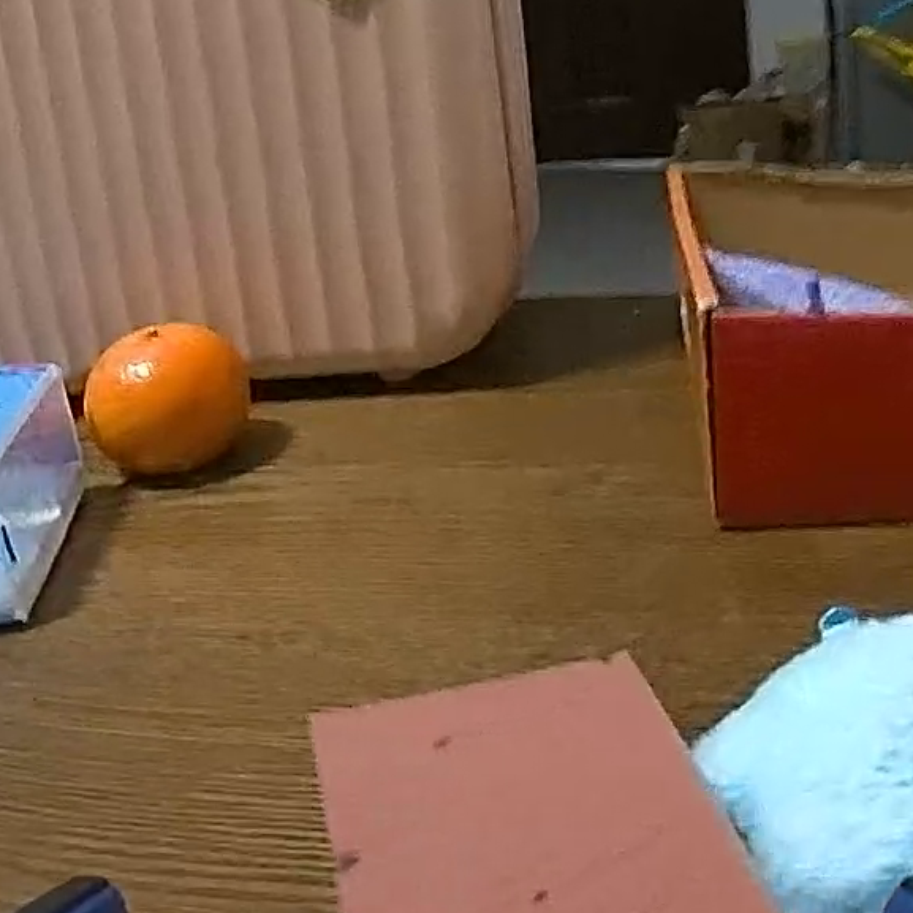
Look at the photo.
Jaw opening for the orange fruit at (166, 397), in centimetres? 6.3 centimetres.
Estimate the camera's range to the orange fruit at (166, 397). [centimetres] 41.8 centimetres.
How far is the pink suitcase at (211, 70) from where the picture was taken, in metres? 0.421 metres.
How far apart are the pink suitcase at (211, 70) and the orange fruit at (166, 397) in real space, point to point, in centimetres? 13.3 centimetres.
